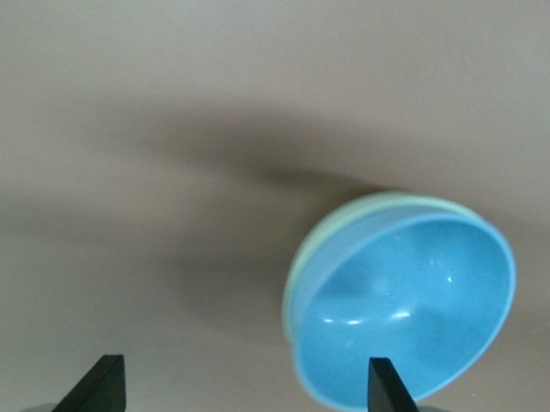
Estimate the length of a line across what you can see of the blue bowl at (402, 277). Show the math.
Real size ≈ 13.2 cm
Edges: (376, 194), (422, 397)
Size in the image = √((422 − 376)² + (397 − 194)²) = 208 px
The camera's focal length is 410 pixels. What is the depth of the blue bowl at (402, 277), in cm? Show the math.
Distance = focal length × real size ÷ size in the image = 410 × 13.2 ÷ 208 = 26.0 cm
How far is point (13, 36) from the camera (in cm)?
21.0
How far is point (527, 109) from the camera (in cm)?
24.8
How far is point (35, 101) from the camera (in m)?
0.224
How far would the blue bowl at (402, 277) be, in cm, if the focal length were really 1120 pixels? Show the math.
Distance = focal length × real size ÷ size in the image = 1120 × 13.2 ÷ 208 = 71.1 cm
